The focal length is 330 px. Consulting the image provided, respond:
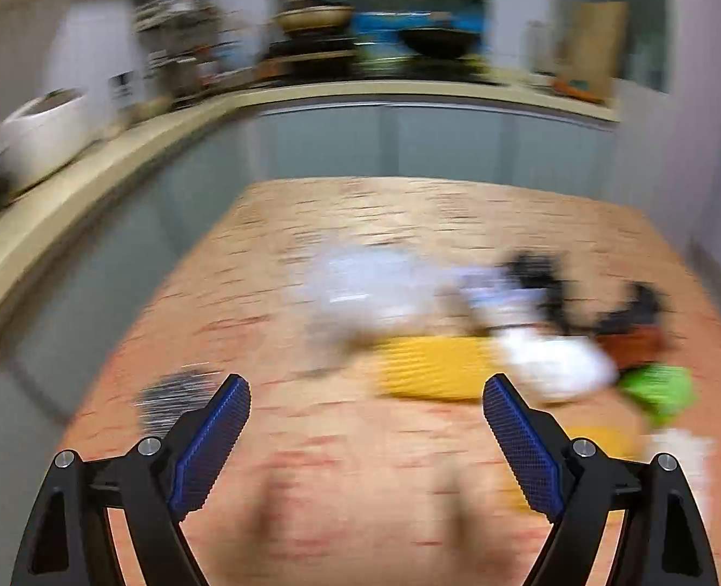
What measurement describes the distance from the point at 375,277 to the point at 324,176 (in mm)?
835

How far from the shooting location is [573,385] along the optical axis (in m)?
0.177

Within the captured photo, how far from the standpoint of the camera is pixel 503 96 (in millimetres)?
765

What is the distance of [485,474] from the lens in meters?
0.165

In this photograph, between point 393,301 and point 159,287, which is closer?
point 393,301

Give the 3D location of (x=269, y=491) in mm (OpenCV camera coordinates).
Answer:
(-53, 116, 165)

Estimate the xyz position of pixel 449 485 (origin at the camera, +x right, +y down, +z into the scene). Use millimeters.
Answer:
(50, 110, 163)

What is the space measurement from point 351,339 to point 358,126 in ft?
2.593

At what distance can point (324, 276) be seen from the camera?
207 mm

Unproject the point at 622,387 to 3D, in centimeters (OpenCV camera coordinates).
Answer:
(19.5, 7.1, 18.4)

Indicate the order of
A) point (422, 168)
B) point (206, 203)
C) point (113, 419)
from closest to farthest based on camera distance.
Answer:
point (113, 419) < point (206, 203) < point (422, 168)

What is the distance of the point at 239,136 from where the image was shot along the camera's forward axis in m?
0.879

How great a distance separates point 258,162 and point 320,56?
38.2cm

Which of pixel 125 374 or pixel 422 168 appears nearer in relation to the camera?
pixel 125 374

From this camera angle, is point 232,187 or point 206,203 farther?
point 232,187

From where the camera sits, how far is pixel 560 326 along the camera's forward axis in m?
0.228

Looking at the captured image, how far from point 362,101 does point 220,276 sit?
0.726 meters

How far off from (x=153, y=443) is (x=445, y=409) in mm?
176

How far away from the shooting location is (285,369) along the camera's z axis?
233 mm

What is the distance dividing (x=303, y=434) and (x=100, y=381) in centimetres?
19.6

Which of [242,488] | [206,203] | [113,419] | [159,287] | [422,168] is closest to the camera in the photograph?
[242,488]

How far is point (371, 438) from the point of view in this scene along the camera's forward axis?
0.191 meters

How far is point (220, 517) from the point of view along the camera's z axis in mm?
150
